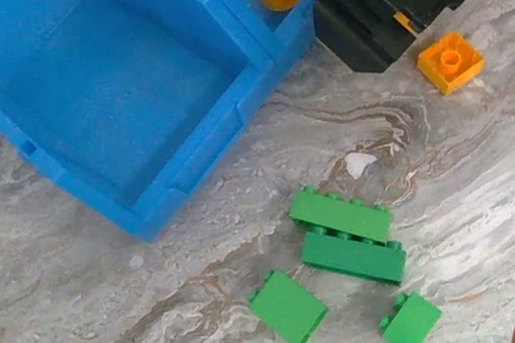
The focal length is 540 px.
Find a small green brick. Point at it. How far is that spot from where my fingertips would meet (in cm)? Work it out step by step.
Where the fingertips would meet: at (240, 335), depth ≈ 9.3 cm
Small green brick: at (373, 261), depth ≈ 33.4 cm
Forward = object depth − fingertip depth = 33.4 − 9.3 = 24.1 cm
Right of the fingertips ≈ 8.6 cm
Down from the fingertips ≈ 4.5 cm
Straight-line distance = √(forward² + right² + down²) = √(24.1² + 8.6² + 4.5²) = 26.0 cm
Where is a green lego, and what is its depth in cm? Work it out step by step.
Location: (282, 303)
Edges: (262, 288), (315, 330)
Size in the image = √((315 − 262)² + (330 − 288)²) = 68 px
Physical size ≈ 4.1 cm
Distance from the camera = focal length × physical size / size in the image = 540 × 4.1 / 68 = 32.6 cm
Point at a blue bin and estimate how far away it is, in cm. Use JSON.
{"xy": [123, 58], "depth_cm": 47.4}
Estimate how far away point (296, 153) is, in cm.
40.5
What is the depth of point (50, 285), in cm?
41.7
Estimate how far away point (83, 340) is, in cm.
39.5
